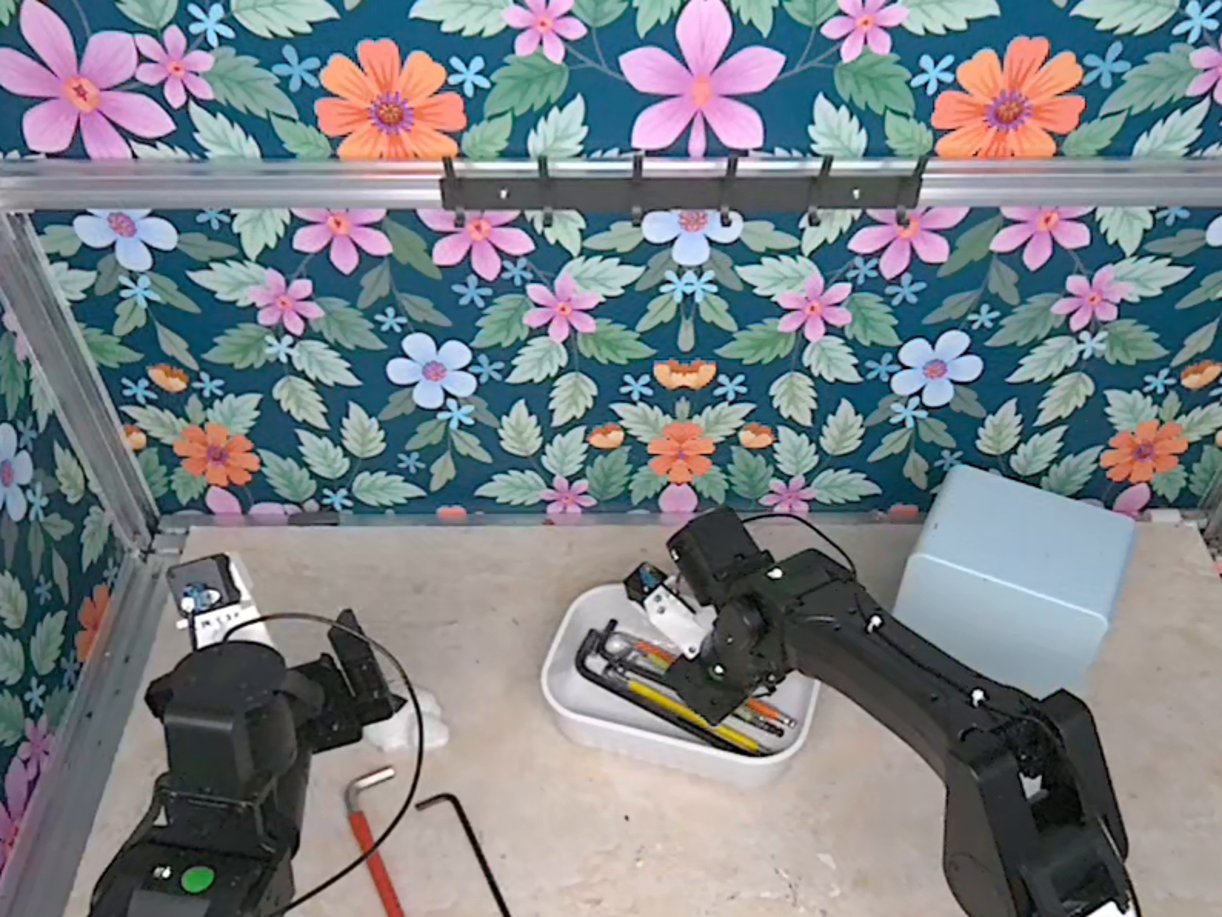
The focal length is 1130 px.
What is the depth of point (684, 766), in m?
1.002
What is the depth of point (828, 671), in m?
0.768
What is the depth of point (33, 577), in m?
1.085
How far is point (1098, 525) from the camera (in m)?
1.006
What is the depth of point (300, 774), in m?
0.649
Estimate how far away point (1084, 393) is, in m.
1.144
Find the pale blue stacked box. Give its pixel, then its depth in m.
(1030, 582), 0.957 m
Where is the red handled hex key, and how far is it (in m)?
(357, 820), 1.000 m
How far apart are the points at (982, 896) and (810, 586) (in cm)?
24.2
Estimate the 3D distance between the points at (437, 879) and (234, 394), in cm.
53.6
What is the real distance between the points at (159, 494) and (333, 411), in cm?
24.3
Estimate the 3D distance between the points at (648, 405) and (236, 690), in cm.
67.6
